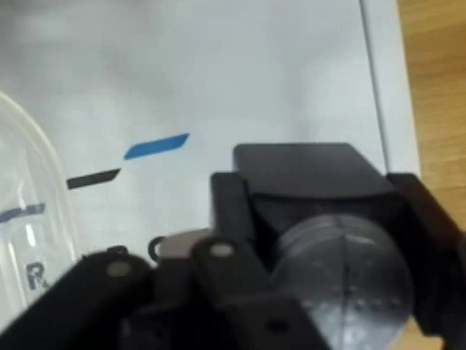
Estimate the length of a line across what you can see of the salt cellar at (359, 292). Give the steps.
True size ≈ 3.0 cm
Opposite edges: (298, 223), (397, 335)
Size in the image = √((397 − 298)² + (335 − 223)²) = 149 px
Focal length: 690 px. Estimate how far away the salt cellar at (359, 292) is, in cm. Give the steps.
Distance from the camera = focal length × true size / size in the image = 690 × 3.0 / 149 = 13.9 cm
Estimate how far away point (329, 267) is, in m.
0.135
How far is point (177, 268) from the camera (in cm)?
12.9
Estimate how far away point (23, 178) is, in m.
0.225
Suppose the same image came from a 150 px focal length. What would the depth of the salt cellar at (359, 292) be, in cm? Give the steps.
Distance from the camera = focal length × true size / size in the image = 150 × 3.0 / 149 = 3.0 cm
